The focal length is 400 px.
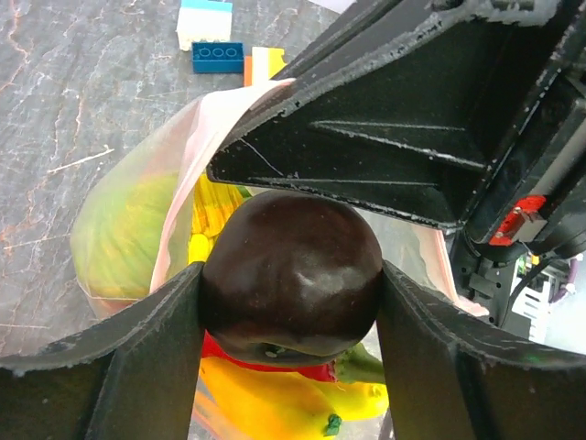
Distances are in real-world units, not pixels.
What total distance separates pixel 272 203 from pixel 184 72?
1.390 feet

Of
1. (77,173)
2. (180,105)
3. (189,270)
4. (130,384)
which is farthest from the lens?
(180,105)

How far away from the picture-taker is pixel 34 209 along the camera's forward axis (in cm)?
39.8

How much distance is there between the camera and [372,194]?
125 millimetres

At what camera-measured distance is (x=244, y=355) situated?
0.432 feet

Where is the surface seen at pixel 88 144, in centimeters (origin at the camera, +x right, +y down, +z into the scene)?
(-22.5, -8.3, 43.6)

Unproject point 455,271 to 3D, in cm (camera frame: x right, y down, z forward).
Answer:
(17.3, 5.5, 41.9)

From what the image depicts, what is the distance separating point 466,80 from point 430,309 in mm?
58

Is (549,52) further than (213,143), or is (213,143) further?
(213,143)

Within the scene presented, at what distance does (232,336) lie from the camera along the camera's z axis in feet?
0.412

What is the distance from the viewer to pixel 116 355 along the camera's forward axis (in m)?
0.071

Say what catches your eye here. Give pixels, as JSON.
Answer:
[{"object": "pink zipper", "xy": [177, 197]}, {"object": "clear zip-top bag", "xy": [122, 234]}]

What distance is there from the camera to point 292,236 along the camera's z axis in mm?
122

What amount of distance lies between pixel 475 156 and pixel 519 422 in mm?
71

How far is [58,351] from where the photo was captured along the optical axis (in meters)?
0.072

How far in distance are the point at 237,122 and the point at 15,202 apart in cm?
38.9

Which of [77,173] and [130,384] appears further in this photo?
[77,173]

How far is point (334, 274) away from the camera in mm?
119
